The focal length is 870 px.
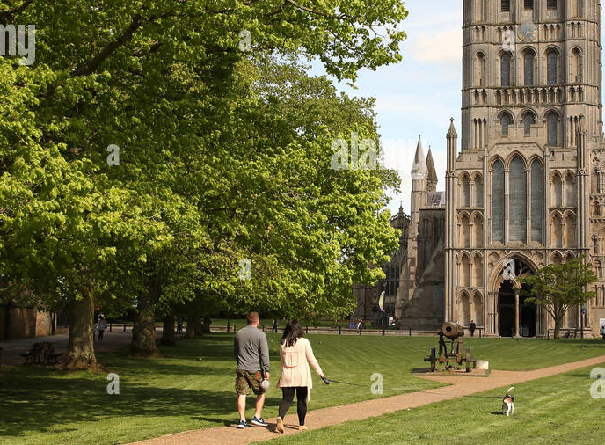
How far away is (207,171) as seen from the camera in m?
16.6

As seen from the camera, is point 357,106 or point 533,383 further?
point 357,106

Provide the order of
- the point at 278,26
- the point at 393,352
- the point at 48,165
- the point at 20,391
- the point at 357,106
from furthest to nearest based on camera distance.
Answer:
1. the point at 357,106
2. the point at 393,352
3. the point at 20,391
4. the point at 278,26
5. the point at 48,165

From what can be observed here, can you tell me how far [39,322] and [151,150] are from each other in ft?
149

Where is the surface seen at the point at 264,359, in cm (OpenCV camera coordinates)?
(-67, 244, 1580)

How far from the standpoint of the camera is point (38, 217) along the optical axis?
12.9 m

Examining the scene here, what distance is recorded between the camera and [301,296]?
18138mm

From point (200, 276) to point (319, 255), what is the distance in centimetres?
1461

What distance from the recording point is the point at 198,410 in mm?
18645

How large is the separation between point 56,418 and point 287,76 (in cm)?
2885

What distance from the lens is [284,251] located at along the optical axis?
17.1 m

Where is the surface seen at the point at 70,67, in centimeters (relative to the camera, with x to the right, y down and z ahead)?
(-424, -286, 1641)

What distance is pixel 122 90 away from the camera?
17362mm

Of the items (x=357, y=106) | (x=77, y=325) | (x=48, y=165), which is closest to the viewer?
(x=48, y=165)

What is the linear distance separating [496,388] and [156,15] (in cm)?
1464

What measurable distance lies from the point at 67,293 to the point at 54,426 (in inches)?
442

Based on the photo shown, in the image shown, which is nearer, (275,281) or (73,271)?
(275,281)

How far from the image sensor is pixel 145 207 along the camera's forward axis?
583 inches

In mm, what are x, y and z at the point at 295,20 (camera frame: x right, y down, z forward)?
(-136, -3780, 16345)

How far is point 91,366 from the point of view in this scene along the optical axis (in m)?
29.1

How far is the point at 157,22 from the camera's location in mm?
14916

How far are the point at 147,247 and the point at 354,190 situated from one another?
4303 millimetres

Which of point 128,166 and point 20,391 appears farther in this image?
point 20,391
